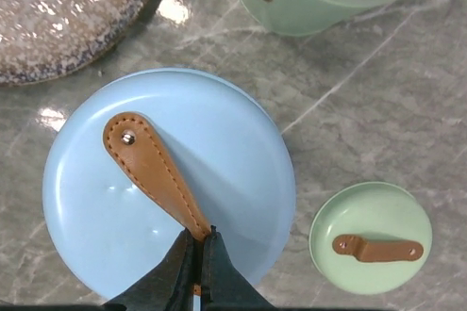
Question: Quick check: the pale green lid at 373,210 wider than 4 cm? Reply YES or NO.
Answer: YES

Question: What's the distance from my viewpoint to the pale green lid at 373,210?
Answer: 32.3 cm

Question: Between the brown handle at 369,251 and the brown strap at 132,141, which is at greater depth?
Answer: the brown handle

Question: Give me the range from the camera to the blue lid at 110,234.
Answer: 15.3 cm

